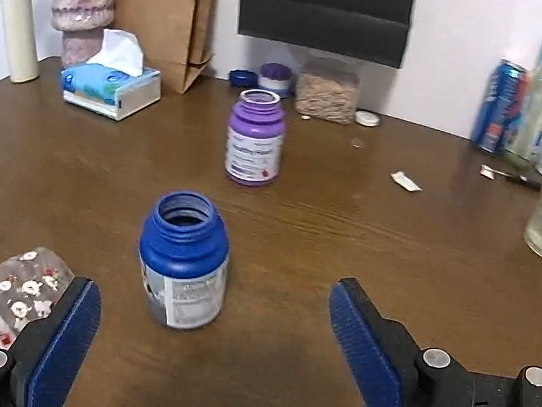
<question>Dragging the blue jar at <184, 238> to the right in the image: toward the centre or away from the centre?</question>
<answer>toward the centre</answer>
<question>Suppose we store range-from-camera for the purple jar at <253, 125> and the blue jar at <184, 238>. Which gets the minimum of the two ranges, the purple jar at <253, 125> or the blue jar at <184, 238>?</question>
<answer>the blue jar</answer>
